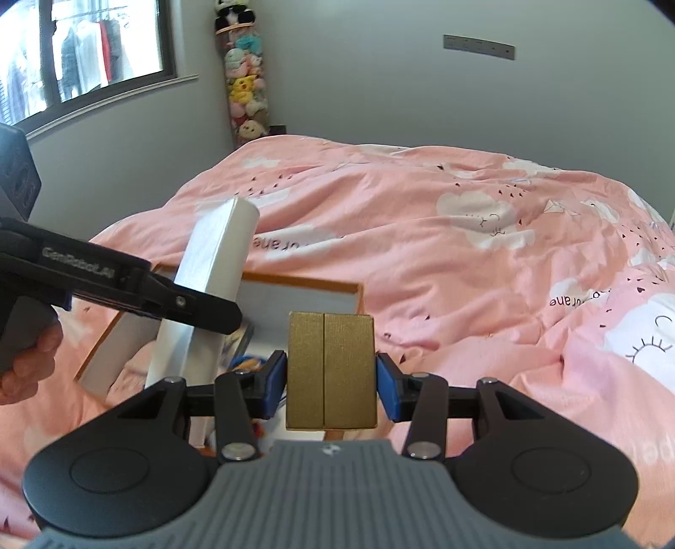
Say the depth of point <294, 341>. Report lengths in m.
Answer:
0.135 m
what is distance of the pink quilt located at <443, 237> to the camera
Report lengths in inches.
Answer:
19.7 in
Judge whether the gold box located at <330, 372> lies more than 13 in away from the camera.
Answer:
no
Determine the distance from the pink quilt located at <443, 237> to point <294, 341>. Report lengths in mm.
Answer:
430 mm
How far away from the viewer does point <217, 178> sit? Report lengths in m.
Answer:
0.860 m
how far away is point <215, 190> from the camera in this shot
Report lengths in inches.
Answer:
31.7 in
